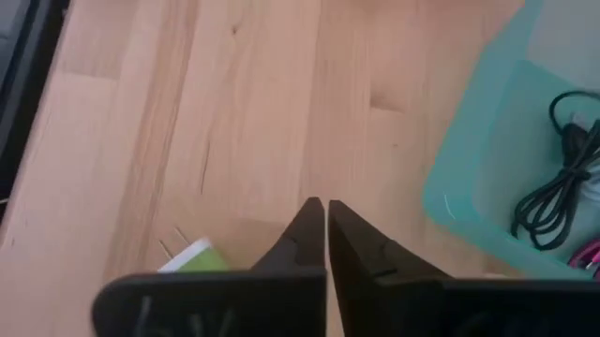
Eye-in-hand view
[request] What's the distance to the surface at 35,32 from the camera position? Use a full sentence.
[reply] The distance from the camera to the surface at 35,32 comes out to 21.3 cm.
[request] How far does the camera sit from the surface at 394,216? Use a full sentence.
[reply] The distance from the camera to the surface at 394,216 is 22.0 cm.
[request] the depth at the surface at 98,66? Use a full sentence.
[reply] The camera is separated from the surface at 98,66 by 21.7 cm.
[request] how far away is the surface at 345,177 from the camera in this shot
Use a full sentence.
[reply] The distance from the camera to the surface at 345,177 comes out to 22.1 cm.
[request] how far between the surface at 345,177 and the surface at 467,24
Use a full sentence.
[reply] As the crow flies, the surface at 345,177 to the surface at 467,24 is 17.6 cm.
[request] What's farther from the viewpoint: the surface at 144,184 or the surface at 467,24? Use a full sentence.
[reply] Of the surface at 144,184 and the surface at 467,24, the one sitting further away is the surface at 467,24.
